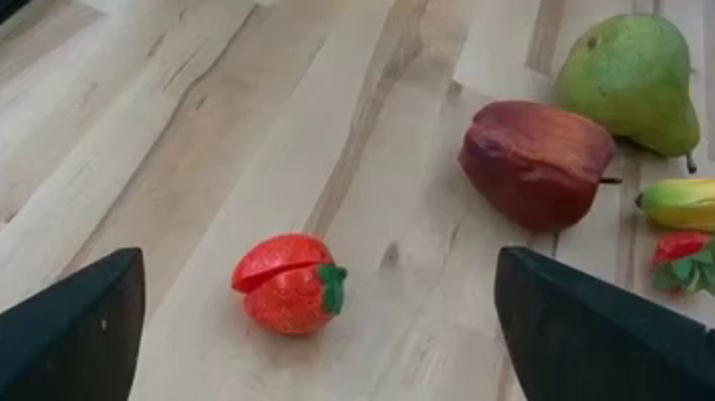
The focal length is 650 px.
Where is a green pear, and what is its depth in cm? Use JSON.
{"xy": [625, 73], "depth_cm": 38.7}
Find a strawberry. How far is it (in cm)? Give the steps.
Pixel: (691, 269)
Edges: (694, 290), (700, 232)
Size in pixels = sqrt((700 - 694)**2 + (290 - 232)**2) = 58 px
Actual size ~ 3.1 cm
Depth = focal length * actual size / size in pixels = 650 * 3.1 / 58 = 34.7 cm
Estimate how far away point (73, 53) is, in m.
0.405
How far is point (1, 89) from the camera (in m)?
0.377
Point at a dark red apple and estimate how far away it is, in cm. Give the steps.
Pixel: (534, 150)
Edges: (466, 133), (595, 190)
Size in pixels = sqrt((595 - 466)**2 + (190 - 133)**2) = 141 px
Actual size ~ 7.1 cm
Depth = focal length * actual size / size in pixels = 650 * 7.1 / 141 = 32.7 cm
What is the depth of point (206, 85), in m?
0.404
